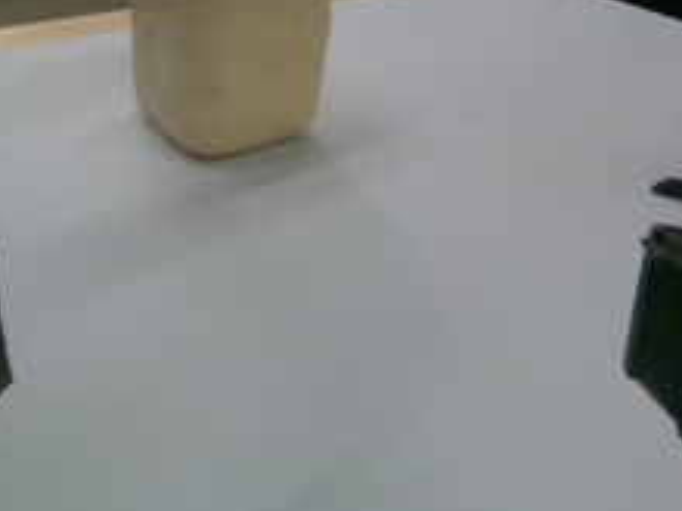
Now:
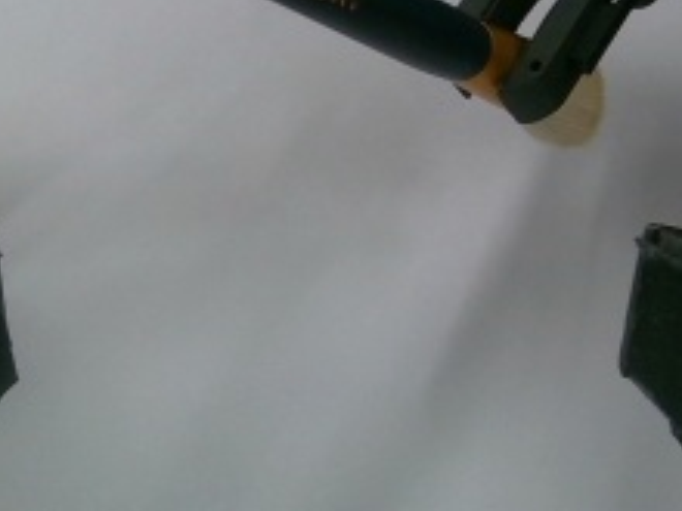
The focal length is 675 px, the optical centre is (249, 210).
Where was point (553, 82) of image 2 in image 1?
moved
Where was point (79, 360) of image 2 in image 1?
[426, 246]
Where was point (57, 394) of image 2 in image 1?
[410, 261]
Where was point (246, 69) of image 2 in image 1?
[567, 101]
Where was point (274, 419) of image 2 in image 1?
[593, 328]
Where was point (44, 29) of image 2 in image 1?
[390, 41]
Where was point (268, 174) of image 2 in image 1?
[587, 174]
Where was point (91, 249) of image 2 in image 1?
[434, 183]
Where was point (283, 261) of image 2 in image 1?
[602, 232]
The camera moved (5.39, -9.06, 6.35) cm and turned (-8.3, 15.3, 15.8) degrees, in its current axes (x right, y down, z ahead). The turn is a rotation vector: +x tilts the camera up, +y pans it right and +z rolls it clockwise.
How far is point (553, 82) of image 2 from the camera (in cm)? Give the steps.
Match in image 1: it moved, so can't triangulate
Depth by eye: about 18.0 cm
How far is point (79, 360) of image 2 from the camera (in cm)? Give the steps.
Match in image 1: (426, 246)
Lens distortion: small
With the camera's turn undone = (426, 246) rotated by (8.3, -15.3, -15.8) degrees = (234, 125)
Disparity in y = 125 - 360 = -235 px
Pixels from centre = 125 - 210 = -85 px
Depth = (focal length * move down - pixels from centre * move ahead) / disparity = (675 * (-9.06) - (-85) * 6.35) / (-235) = (-6115.5 - (-539.75)) / (-235) = -5575.75 / (-235) = 23.7 cm
